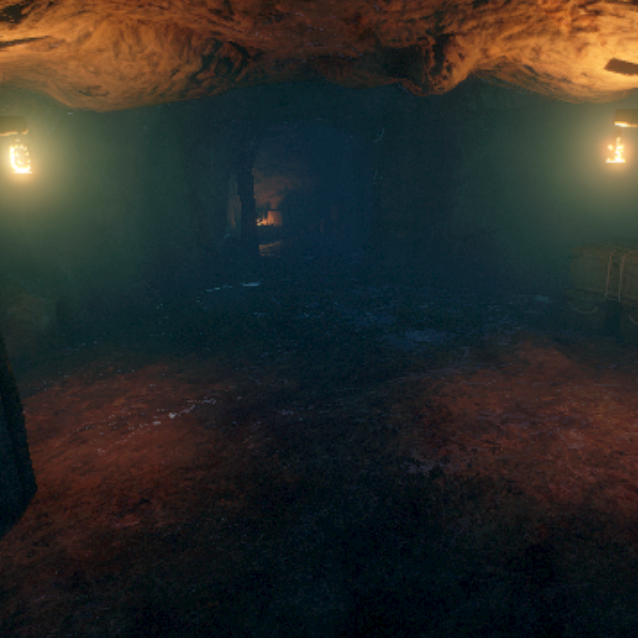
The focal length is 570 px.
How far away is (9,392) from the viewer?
6.64m

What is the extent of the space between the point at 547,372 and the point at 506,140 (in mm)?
7541

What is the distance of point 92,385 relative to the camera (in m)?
10.0

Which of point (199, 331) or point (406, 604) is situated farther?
point (199, 331)

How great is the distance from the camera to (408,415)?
8.11 meters

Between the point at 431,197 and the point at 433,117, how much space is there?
2227 mm

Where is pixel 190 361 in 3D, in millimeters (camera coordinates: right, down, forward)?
(-2323, 792, 10770)

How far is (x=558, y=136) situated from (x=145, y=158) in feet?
35.4

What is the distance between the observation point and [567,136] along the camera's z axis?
46.6 feet

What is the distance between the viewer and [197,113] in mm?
15313

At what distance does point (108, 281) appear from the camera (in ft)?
46.6

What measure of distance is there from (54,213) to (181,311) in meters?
3.65

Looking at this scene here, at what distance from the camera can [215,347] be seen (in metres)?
11.5

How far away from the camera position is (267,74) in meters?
9.36

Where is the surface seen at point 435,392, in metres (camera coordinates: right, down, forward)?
(1.82, 1.14, 8.75)

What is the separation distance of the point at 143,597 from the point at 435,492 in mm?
3190

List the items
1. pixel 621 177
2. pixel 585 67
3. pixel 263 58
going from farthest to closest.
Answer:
pixel 621 177 → pixel 263 58 → pixel 585 67

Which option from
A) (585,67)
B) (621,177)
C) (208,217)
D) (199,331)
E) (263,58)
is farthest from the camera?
(208,217)

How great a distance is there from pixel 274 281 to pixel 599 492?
11585mm

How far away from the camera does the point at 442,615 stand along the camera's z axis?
4768mm

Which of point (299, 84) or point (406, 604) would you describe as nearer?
point (406, 604)

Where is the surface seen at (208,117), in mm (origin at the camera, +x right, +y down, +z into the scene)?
(-2851, -5300, 15406)

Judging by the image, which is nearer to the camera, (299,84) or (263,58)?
(263,58)
